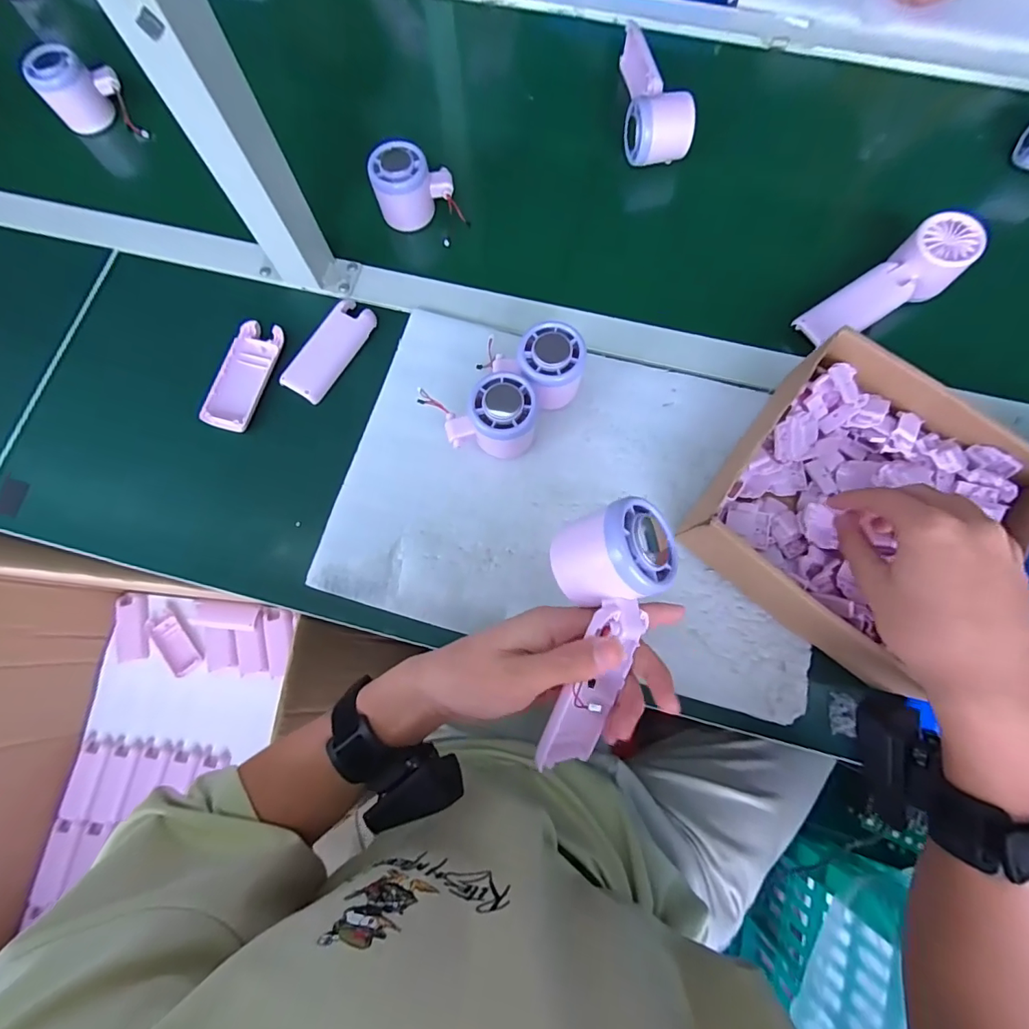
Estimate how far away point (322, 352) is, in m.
0.447
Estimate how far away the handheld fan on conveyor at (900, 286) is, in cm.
43.2
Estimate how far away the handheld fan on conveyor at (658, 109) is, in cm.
50.7
